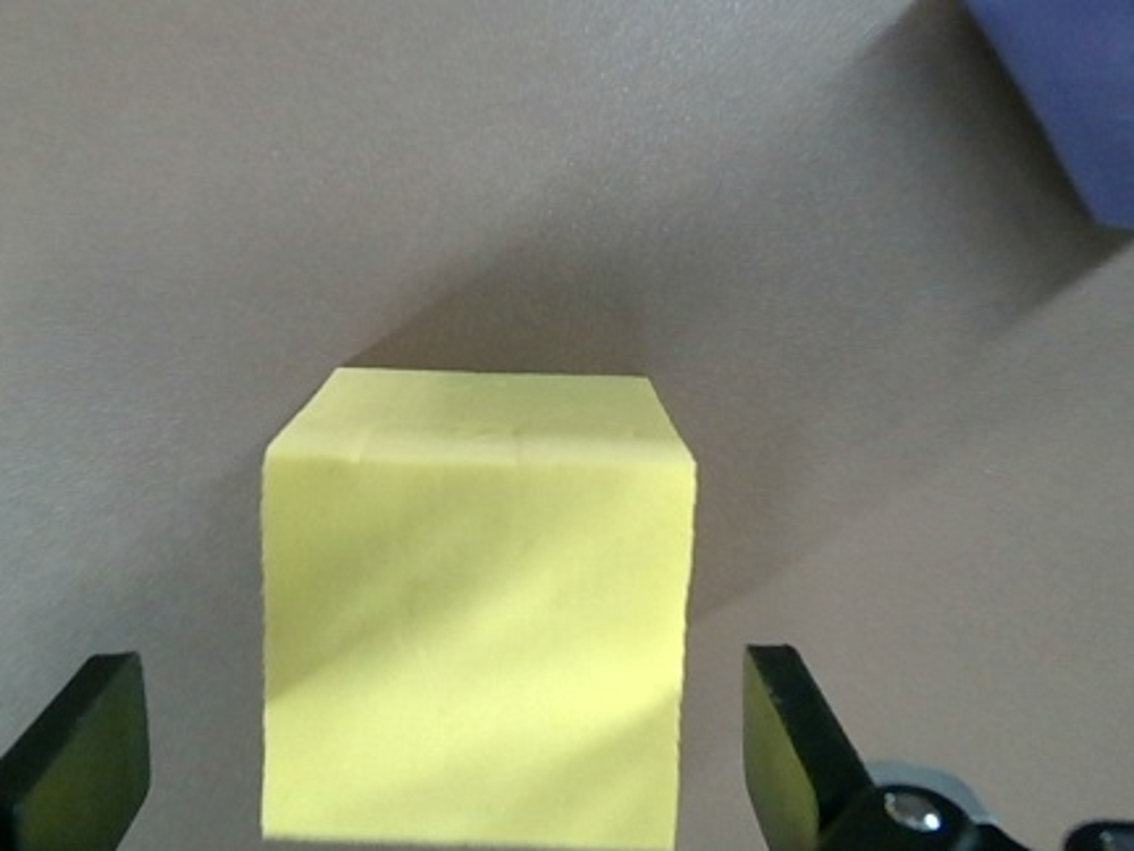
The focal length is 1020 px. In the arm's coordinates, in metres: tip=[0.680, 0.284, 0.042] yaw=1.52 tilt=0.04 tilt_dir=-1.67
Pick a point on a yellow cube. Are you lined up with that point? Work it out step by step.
Yellow cube: at (476, 610)
Where the gripper would land: (446, 668)
Offset right in the image ≈ 0.006 m
Offset up in the image ≈ 0.016 m
Image right, in the arm's axes = (cos(yaw), sin(yaw)) = (cos(1.52), sin(1.52)) = (0.051, 0.999)
Image up, in the arm's axes = (-sin(yaw), cos(yaw)) = (-0.999, 0.051)
Move = offset right * image right + offset up * image up = 0.006 * (0.051, 0.999) + 0.016 * (-0.999, 0.051) = (-0.016, 0.007) m
Target = tip + move = (0.680, 0.284) + (-0.016, 0.007) = (0.664, 0.291) m
Distance to move = sqrt((-0.016)^2 + 0.007^2) = 0.017 m
Lined up (within 0.02 m)? 0.017 < 0.02, so yes
